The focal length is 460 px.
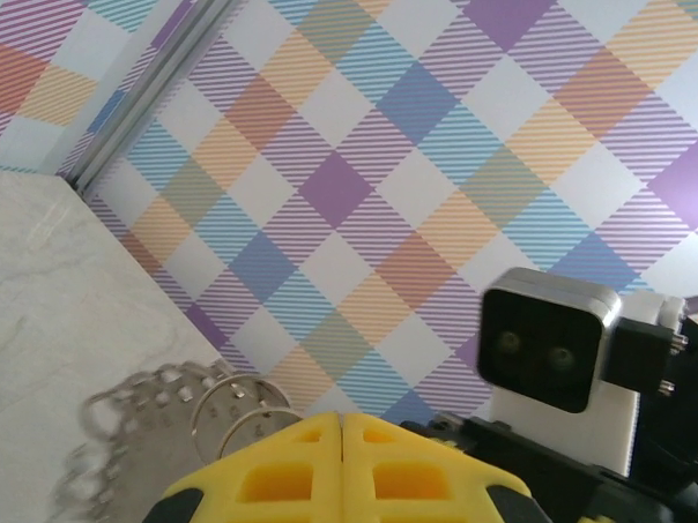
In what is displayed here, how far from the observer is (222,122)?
2.422ft

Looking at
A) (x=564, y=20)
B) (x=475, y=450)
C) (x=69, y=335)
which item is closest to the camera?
(x=475, y=450)

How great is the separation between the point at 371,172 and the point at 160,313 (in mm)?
377

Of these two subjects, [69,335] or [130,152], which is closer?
[69,335]

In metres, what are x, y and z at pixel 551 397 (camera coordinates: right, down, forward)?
(0.072, 0.048, 0.161)

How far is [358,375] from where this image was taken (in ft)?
2.384

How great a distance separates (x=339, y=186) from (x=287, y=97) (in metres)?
0.163

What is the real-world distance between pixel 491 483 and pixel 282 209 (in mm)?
688

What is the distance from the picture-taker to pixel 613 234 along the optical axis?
637mm

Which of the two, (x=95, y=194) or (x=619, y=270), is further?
(x=95, y=194)

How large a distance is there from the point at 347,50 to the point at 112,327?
0.514 metres

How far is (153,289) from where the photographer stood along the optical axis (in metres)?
0.683

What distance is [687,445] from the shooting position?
0.647ft

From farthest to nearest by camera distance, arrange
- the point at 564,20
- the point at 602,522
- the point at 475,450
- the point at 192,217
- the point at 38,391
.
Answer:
the point at 192,217
the point at 564,20
the point at 38,391
the point at 475,450
the point at 602,522

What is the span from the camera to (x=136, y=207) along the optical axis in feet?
2.568

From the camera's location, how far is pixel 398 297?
0.705 metres

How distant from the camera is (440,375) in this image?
70.2 cm

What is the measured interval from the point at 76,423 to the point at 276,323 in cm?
35.6

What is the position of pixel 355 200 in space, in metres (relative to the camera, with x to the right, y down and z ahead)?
(0.009, -0.095, 0.705)

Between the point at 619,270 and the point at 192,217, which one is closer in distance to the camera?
the point at 619,270

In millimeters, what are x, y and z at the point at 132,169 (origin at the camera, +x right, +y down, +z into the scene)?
(-377, -161, 778)

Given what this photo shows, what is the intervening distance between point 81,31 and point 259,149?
0.918 feet

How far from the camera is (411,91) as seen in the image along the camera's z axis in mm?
673
